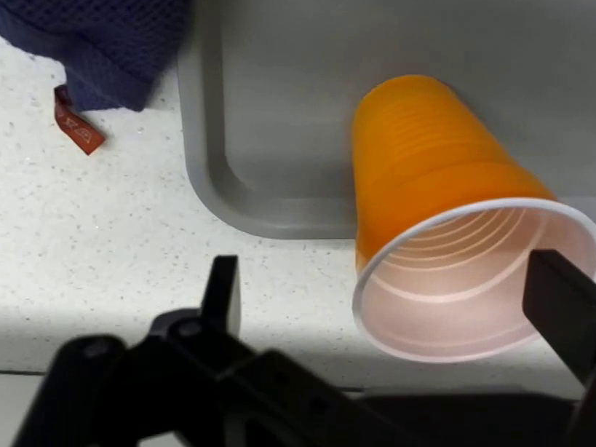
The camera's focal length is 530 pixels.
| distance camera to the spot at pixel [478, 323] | 24 centimetres |
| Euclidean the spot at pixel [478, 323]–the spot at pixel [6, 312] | 31 centimetres |
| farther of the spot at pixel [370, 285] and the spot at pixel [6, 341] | the spot at pixel [6, 341] |
